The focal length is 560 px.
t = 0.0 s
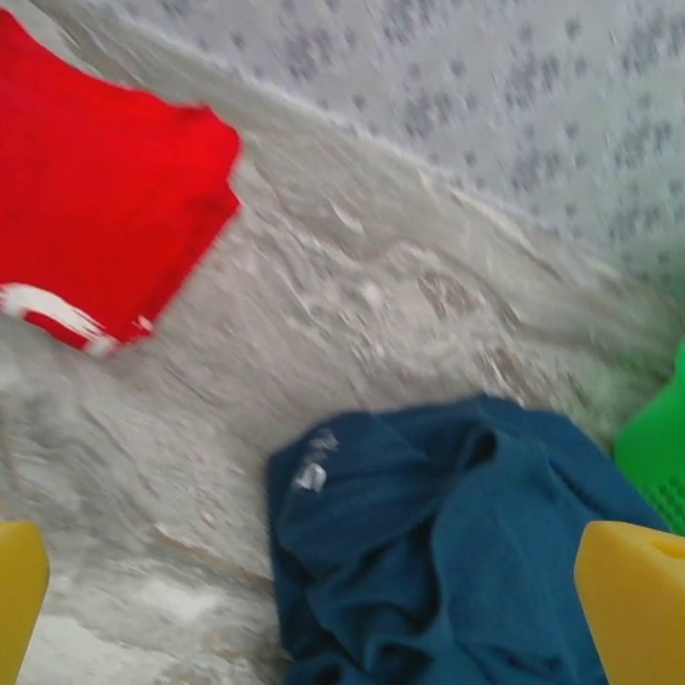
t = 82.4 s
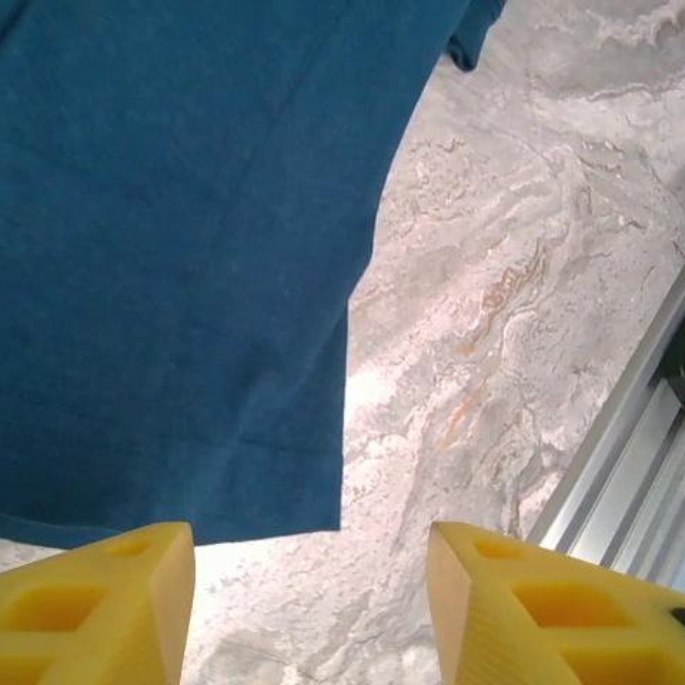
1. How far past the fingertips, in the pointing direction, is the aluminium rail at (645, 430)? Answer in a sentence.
The axial distance from the jaws to the aluminium rail at (645, 430) is 7.0 inches.
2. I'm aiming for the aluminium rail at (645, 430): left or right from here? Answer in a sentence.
The lateral correction needed for the aluminium rail at (645, 430) is to the right.
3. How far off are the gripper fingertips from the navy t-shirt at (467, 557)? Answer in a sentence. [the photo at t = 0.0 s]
The gap between the jaw tips and the navy t-shirt at (467, 557) is about 6.4 inches.
